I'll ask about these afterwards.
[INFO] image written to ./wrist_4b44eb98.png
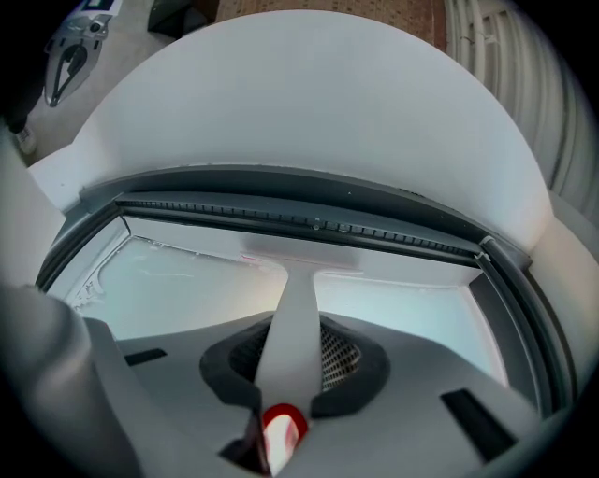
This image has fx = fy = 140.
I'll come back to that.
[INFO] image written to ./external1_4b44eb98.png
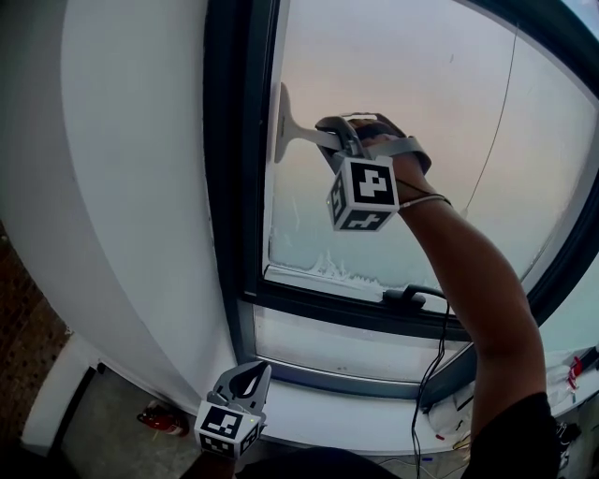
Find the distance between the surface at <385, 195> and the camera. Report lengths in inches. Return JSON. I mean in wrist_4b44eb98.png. {"result_in": 6.6}
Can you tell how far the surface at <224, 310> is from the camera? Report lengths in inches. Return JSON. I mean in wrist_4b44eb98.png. {"result_in": 5.5}
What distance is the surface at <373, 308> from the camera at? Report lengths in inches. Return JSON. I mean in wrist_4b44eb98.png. {"result_in": 6.3}
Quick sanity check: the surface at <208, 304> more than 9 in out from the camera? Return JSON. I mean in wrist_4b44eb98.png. {"result": false}
